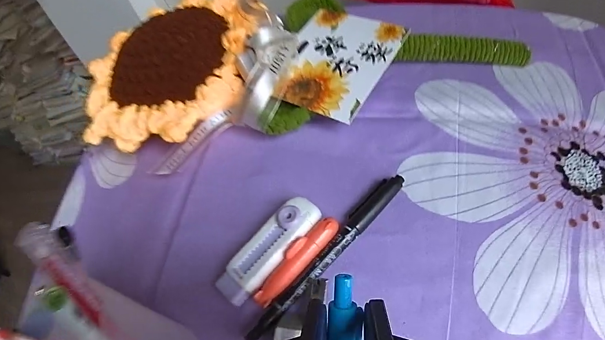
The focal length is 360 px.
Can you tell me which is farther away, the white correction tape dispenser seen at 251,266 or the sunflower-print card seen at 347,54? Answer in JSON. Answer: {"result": "sunflower-print card"}
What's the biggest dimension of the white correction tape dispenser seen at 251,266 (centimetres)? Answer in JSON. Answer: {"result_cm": 7.9}
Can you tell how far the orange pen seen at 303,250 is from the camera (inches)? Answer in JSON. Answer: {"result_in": 8.2}
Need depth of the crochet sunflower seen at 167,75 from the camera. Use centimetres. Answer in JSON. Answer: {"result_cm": 25.3}
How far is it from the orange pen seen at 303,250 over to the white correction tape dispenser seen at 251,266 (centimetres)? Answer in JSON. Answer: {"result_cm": 3.3}
